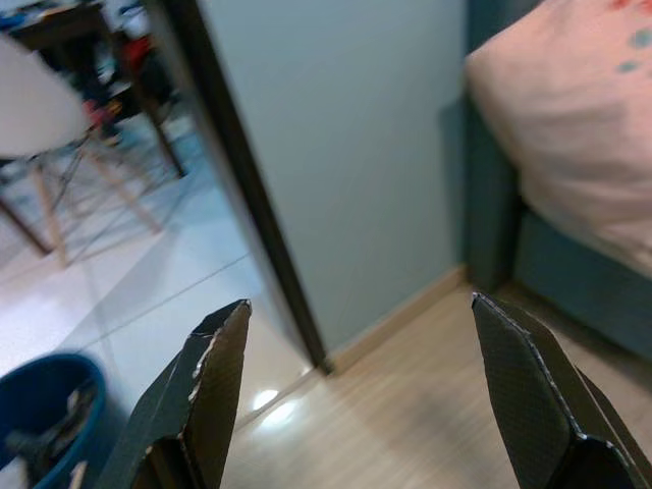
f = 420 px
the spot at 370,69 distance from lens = 24.5 inches.
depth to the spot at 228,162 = 24.6 inches.
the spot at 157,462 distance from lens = 2.6 inches.
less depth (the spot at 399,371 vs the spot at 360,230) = The spot at 360,230.
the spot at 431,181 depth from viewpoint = 32.7 inches.
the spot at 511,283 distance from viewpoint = 40.7 inches.
